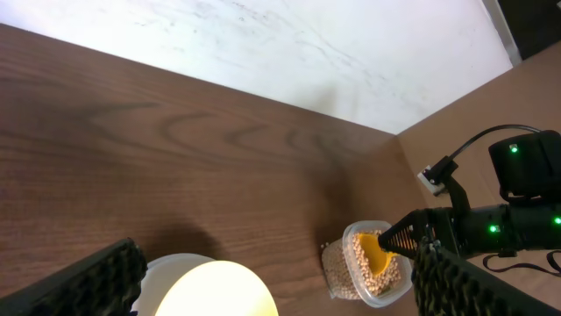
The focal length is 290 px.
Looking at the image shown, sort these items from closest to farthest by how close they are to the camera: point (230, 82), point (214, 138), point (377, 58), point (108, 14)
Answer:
point (108, 14) < point (214, 138) < point (230, 82) < point (377, 58)

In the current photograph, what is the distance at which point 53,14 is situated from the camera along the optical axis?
30.2 cm

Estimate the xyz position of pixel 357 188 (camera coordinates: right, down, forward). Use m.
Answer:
(0.166, 0.066, 0.638)

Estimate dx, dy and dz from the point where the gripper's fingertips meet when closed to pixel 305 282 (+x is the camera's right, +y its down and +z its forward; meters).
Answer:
(0.034, 0.147, 0.322)

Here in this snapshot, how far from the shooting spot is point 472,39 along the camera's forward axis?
0.58 meters

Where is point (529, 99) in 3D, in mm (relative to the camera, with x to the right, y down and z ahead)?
(626, -150, 714)

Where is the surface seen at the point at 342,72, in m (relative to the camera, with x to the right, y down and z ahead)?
(0.114, -0.167, 0.551)

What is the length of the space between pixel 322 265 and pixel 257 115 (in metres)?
0.28

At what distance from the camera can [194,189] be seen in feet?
1.19

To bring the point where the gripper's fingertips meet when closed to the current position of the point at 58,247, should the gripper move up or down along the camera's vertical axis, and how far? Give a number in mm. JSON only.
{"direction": "down", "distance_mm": 44}

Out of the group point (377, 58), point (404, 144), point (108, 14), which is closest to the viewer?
point (108, 14)

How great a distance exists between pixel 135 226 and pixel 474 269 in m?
0.31

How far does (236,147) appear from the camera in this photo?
1.459ft

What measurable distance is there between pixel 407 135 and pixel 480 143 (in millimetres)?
206

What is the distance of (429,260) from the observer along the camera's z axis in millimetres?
90

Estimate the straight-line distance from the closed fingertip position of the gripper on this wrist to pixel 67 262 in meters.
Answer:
0.25

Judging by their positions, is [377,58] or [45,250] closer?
[45,250]

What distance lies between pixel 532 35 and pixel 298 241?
71.1cm

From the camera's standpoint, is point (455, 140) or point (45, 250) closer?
point (45, 250)

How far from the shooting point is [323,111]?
670 mm

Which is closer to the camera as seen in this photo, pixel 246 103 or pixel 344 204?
pixel 246 103

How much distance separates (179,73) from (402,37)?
38.8 cm

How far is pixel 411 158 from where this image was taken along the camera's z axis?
91.3 cm

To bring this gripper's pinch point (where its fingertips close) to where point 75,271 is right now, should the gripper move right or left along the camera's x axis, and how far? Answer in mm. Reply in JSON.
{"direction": "left", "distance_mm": 50}

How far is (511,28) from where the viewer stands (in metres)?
0.60

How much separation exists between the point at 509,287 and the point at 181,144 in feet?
1.22

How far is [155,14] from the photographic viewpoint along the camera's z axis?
33.2cm
